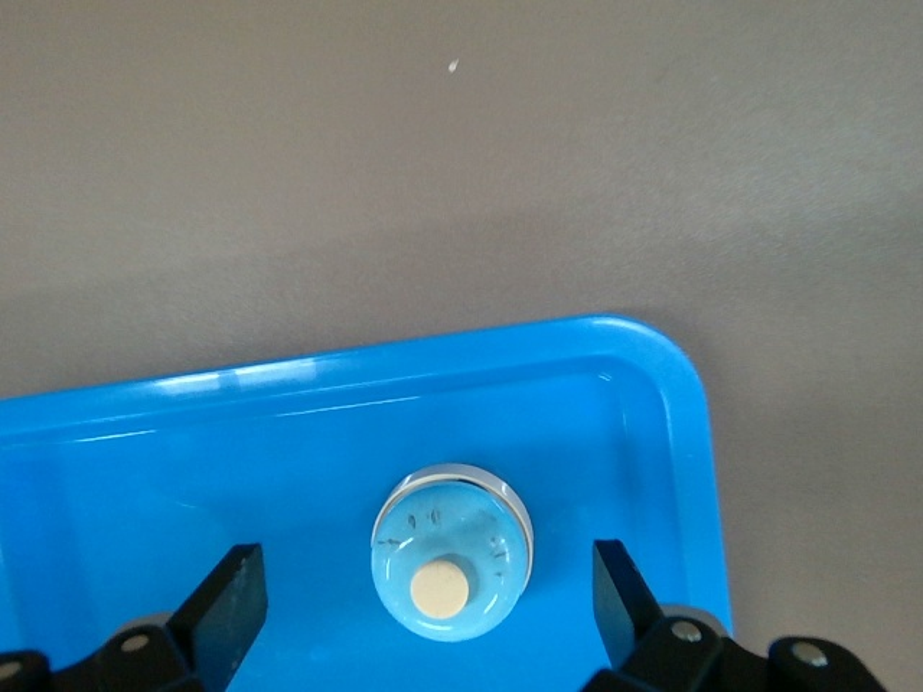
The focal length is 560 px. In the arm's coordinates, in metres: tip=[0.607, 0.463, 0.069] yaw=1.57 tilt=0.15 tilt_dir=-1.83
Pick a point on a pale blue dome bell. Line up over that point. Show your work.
Pale blue dome bell: at (453, 526)
Where the gripper would land: (447, 509)
Offset right in the image ≈ 0.003 m
Offset up in the image ≈ -0.005 m
Image right, in the arm's axes = (cos(yaw), sin(yaw)) = (cos(1.57), sin(1.57)) = (0.001, 1.000)
Image up, in the arm's axes = (-sin(yaw), cos(yaw)) = (-1.000, 0.001)
Move = offset right × image right + offset up × image up = 0.003 × (0.001, 1.000) + (-0.005) × (-1.000, 0.001) = (0.005, 0.003) m
New position = tip + move = (0.607, 0.463) + (0.005, 0.003) = (0.612, 0.466) m
Length of the move = √(0.005² + 0.003²) = 0.006 m
Lined up already (within 0.02 m)? 0.006 < 0.02, so yes
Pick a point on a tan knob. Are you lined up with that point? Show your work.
Tan knob: at (440, 583)
Where the gripper would land: (447, 509)
Offset right in the image ≈ -0.001 m
Offset up in the image ≈ -0.021 m
Image right, in the arm's axes = (cos(yaw), sin(yaw)) = (cos(1.57), sin(1.57)) = (0.001, 1.000)
Image up, in the arm's axes = (-sin(yaw), cos(yaw)) = (-1.000, 0.001)
Move = offset right × image right + offset up × image up = -0.001 × (0.001, 1.000) + (-0.021) × (-1.000, 0.001) = (0.021, -0.001) m
New position = tip + move = (0.607, 0.463) + (0.021, -0.001) = (0.628, 0.462) m
Length of the move = √(0.021² + (-0.001)²) = 0.021 m
Lined up (within 0.02 m)? 0.021 ≥ 0.02, so no
